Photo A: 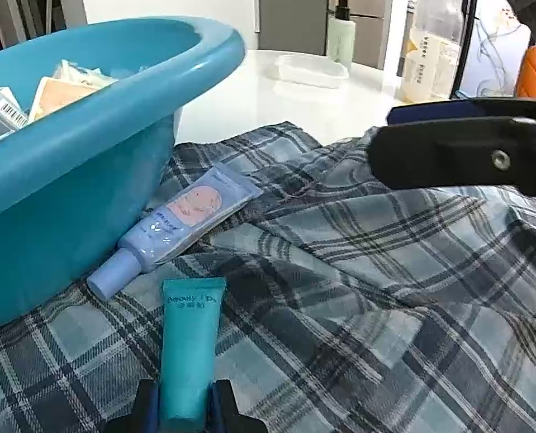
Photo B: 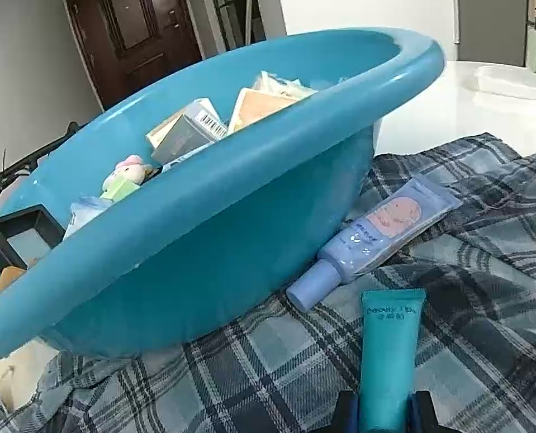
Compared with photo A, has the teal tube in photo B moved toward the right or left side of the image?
right

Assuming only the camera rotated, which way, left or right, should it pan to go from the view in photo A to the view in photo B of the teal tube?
left

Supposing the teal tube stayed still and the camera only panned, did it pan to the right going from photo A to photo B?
no

